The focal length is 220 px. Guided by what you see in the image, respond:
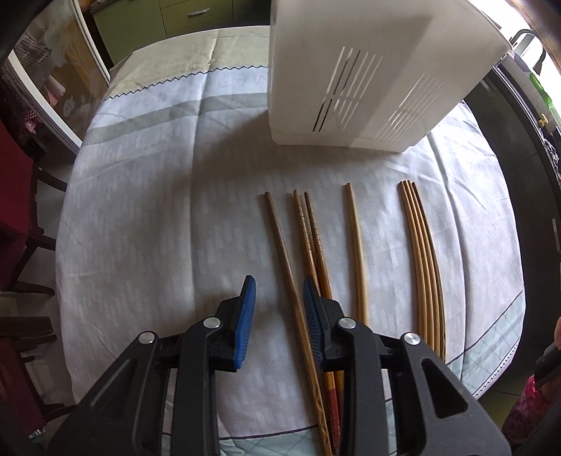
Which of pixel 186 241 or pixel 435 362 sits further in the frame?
pixel 186 241

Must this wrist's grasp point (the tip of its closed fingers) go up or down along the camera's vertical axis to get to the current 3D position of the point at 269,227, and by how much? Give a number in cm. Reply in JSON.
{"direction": "up", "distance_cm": 3.7}

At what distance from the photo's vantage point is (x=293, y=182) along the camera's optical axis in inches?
6.22

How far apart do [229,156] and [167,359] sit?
143mm

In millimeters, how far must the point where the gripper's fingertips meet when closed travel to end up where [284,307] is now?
17

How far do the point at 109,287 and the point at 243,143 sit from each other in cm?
15.8

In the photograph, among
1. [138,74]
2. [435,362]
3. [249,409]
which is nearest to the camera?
[435,362]

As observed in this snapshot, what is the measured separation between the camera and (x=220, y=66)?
0.189 metres

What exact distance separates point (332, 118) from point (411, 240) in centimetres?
11.6

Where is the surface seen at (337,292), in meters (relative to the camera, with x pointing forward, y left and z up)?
(0.141, -0.041, -0.043)

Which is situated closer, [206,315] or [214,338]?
[214,338]

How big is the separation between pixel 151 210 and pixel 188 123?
0.085 m

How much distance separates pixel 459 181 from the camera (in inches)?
7.10

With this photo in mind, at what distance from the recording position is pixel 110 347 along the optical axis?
0.113m

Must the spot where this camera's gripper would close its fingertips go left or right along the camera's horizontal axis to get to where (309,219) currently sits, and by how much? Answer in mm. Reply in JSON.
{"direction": "right", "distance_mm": 22}

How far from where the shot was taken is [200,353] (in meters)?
0.061

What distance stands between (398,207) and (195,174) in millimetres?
167

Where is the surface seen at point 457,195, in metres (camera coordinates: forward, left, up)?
(0.175, -0.196, 0.038)

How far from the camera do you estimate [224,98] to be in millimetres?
175

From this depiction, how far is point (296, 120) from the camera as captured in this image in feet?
0.443

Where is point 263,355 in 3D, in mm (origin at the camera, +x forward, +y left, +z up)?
(127, 10, -84)

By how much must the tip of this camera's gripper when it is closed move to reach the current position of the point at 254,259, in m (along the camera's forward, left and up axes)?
(0.011, 0.016, 0.015)

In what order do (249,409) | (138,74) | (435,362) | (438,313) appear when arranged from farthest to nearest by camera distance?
1. (138,74)
2. (438,313)
3. (249,409)
4. (435,362)

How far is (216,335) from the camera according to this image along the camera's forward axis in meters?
0.073

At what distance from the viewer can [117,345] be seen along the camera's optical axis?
11.5 cm

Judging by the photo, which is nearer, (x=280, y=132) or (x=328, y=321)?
(x=328, y=321)

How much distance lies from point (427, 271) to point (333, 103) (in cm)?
14.9
